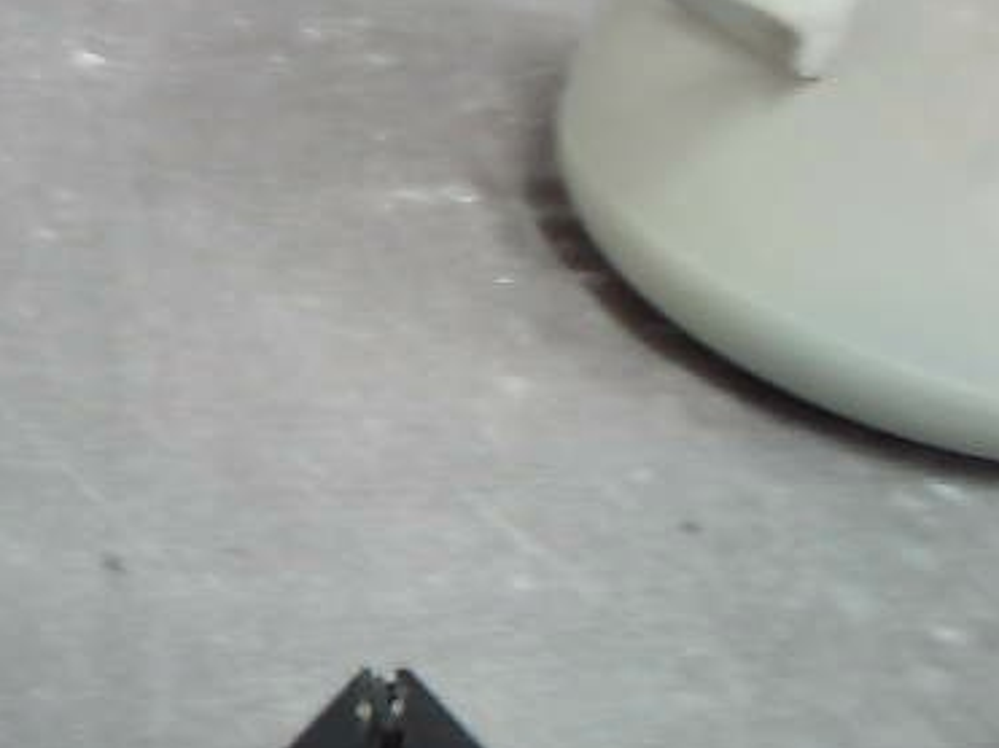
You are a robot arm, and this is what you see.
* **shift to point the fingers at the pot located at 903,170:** 12.4 centimetres right, 3.5 centimetres up
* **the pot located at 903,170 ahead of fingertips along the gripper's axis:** 18.5 centimetres
